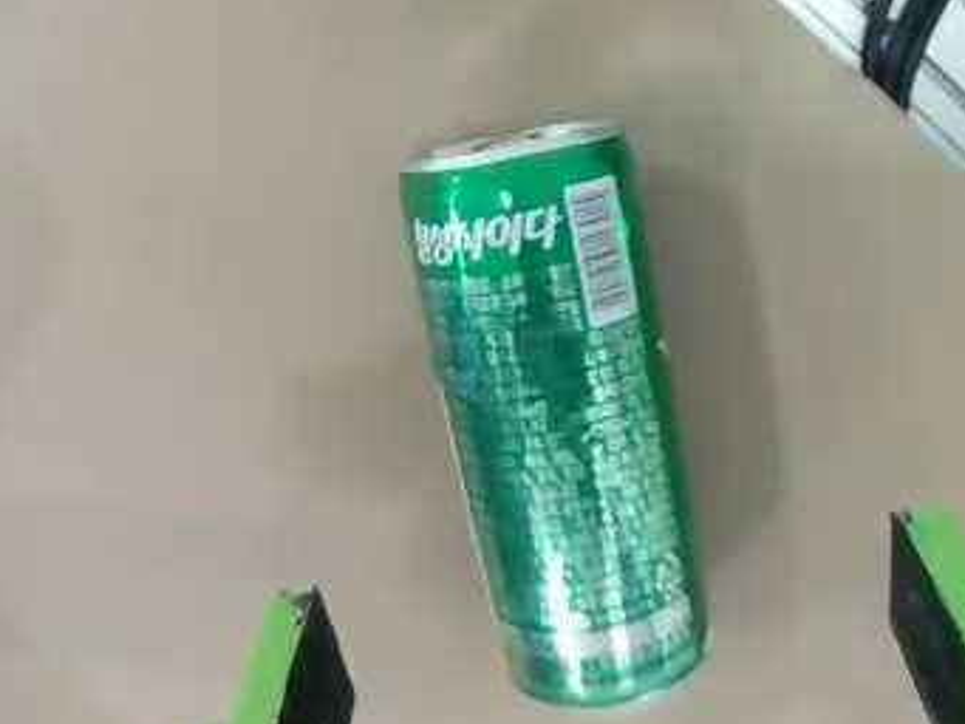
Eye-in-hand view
The width of the green can at (x=527, y=219) is 5 cm.
From the viewpoint of this photo, the green can at (x=527, y=219) is 19 cm away.
